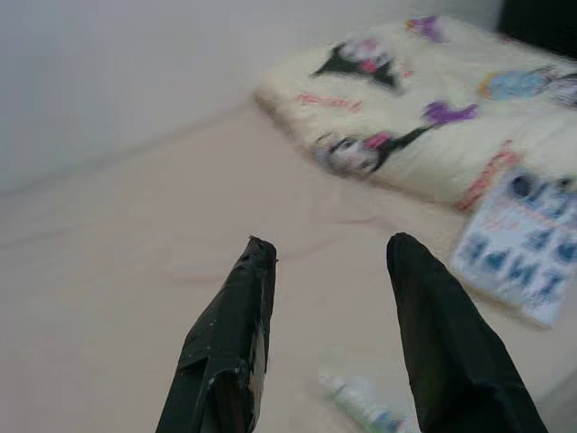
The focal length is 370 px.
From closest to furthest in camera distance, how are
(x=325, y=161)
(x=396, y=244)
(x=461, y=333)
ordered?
(x=461, y=333), (x=396, y=244), (x=325, y=161)

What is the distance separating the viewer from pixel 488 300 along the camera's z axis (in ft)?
1.697

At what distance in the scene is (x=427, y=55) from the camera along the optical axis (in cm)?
93.1

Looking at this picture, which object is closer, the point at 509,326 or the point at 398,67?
the point at 509,326

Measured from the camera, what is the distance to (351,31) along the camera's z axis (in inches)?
39.02

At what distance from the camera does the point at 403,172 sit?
65.7 cm

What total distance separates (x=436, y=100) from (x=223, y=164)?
1.617 ft

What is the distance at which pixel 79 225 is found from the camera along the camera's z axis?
778mm

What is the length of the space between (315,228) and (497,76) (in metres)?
0.588

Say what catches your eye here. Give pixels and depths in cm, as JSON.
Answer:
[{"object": "tube", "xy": [363, 403], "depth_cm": 44.7}]

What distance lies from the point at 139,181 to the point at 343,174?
1.478 ft

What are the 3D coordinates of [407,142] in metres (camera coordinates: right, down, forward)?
(0.208, -0.130, 0.644)

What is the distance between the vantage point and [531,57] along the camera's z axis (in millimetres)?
888

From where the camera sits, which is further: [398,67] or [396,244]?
[398,67]

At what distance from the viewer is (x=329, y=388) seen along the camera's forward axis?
46.5 cm

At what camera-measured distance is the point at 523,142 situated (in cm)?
58.6

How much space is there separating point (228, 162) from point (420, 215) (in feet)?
1.386

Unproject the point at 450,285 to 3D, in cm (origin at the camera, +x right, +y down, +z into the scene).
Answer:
(3.5, 1.5, 7.9)
